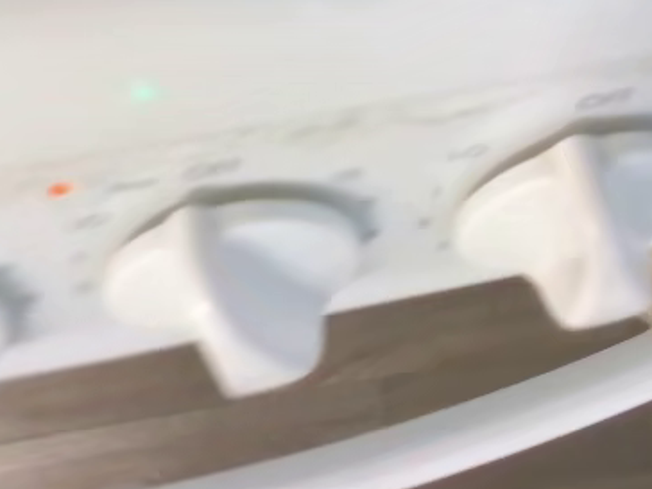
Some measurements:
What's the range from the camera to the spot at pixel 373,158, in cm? I'd estimate 19.2cm.
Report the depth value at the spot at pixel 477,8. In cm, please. Around 16.1cm.
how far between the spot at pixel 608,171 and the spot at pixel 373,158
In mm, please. My estimate is 42mm.
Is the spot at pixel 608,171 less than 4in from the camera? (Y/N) N
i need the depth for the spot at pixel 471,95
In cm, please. About 18.0cm from the camera.
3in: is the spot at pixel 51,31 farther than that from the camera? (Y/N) Y
